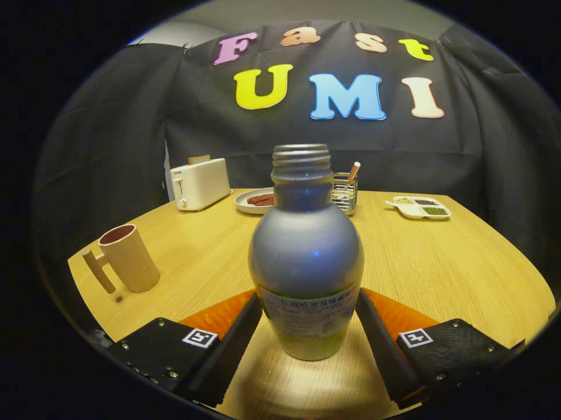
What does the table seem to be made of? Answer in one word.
Wood

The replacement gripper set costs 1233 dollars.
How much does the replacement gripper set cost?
1233 dollars

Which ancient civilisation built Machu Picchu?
Machu Picchu was built by the Inca.

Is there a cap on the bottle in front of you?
No, the bottle has no cap on it.

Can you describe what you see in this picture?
A gripper is around a bottle on a table, with a mug, a white toaster, a wire rack and some dishes further back, and colourful letters on a dark backdrop.

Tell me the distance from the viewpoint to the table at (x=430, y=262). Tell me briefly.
It's 0.226 m away.

